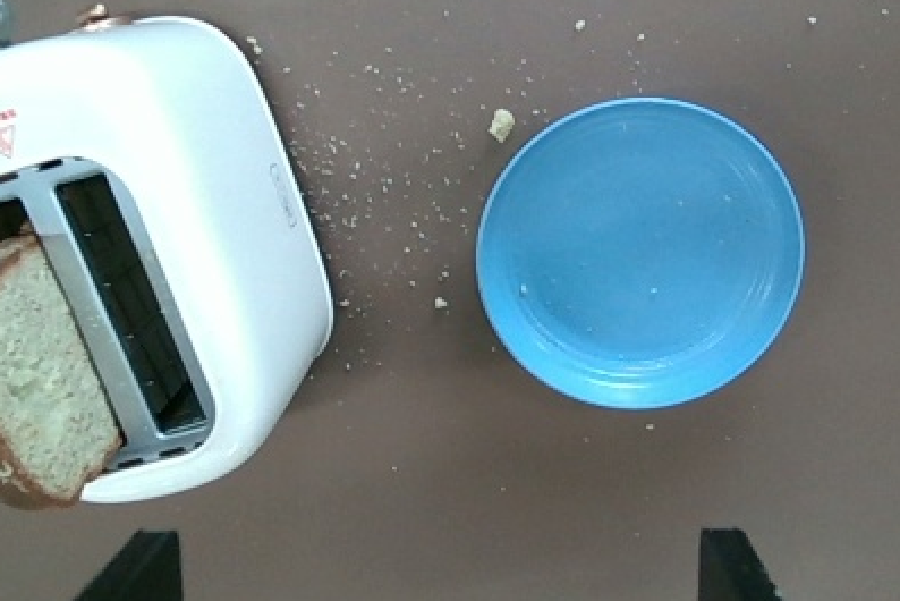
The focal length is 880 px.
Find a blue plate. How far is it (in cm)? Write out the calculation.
Position in the image: (640, 239)
Edges: (477, 252), (803, 252)
Apparent size = 803 - 477 = 326 px
Real size ≈ 19.7 cm
Distance from the camera = focal length · real size / apparent size = 880 · 19.7 / 326 = 53.2 cm
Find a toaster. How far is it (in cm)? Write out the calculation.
Position in the image: (116, 137)
Edges: (41, 39), (209, 480)
Apparent size = √((209 - 41)² + (480 - 39)²) = 472 px
Real size ≈ 21.5 cm
Distance from the camera = focal length · real size / apparent size = 880 · 21.5 / 472 = 40.1 cm
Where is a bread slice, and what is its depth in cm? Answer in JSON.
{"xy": [26, 411], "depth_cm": 35.9}
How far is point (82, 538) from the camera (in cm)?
61.7
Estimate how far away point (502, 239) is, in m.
0.539
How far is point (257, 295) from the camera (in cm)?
43.0
